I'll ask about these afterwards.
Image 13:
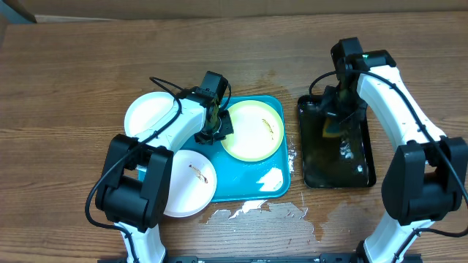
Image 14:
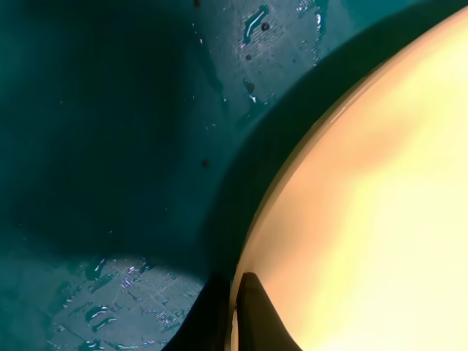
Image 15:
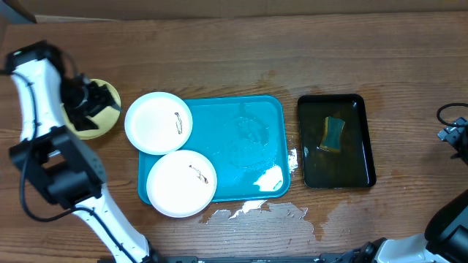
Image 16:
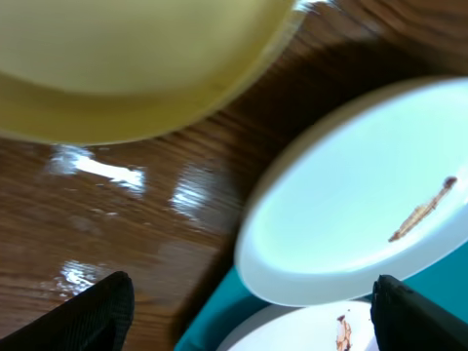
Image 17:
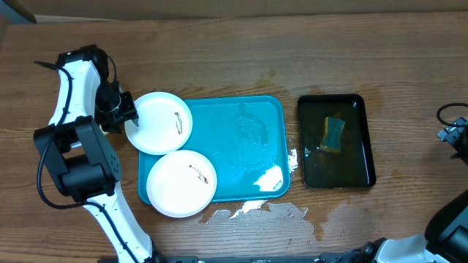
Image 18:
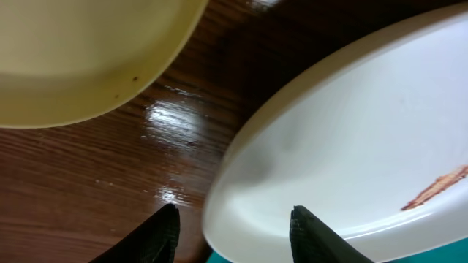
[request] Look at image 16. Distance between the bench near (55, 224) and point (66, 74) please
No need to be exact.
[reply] 91 millimeters
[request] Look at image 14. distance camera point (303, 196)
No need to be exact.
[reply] 95 millimeters
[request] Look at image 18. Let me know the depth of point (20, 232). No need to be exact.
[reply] 187 millimeters
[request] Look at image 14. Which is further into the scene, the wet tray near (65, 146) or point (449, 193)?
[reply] Point (449, 193)
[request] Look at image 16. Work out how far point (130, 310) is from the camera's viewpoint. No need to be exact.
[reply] 97 millimeters
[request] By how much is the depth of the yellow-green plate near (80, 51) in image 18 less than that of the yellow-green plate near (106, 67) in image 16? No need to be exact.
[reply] 43 millimeters
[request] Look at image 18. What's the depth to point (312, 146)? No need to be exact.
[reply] 122 millimeters
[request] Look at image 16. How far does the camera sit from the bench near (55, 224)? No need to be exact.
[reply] 192 millimeters
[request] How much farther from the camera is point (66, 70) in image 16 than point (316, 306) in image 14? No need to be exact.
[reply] 37 millimeters
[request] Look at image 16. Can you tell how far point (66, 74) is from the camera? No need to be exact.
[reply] 150 millimeters
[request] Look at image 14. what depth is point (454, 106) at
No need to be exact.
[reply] 95 millimeters
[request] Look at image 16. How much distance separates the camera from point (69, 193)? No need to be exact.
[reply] 182 millimeters
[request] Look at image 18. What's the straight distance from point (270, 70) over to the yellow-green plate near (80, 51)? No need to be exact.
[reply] 88 millimeters
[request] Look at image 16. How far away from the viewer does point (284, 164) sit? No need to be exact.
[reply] 165 millimeters
